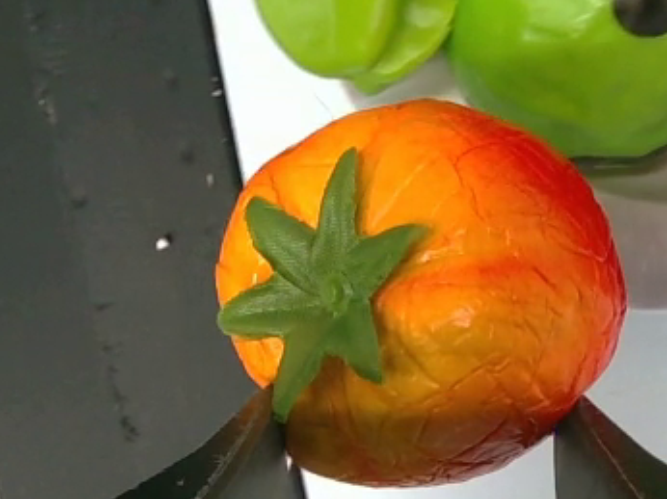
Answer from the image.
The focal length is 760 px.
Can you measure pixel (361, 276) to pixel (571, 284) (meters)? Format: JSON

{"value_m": 0.036}

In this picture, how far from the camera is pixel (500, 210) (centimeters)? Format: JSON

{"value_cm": 12.6}

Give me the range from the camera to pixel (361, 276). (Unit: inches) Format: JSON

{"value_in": 4.9}

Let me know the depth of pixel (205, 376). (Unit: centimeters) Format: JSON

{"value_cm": 28.0}

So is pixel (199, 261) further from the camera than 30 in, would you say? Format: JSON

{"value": false}

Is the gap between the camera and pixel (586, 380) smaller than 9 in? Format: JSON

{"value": true}

